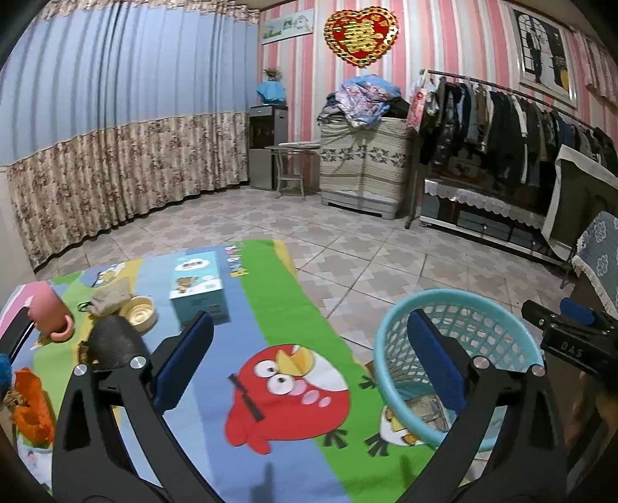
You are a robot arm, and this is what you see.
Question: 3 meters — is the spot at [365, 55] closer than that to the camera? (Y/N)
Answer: Y

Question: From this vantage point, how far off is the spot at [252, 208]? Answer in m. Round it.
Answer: 2.2 meters

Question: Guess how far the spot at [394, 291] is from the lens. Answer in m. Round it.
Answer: 1.1 meters

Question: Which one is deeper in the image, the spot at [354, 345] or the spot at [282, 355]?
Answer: The spot at [354, 345]

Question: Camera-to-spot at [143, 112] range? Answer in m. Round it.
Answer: 1.6 meters

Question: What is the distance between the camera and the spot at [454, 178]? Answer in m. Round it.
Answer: 1.9 meters

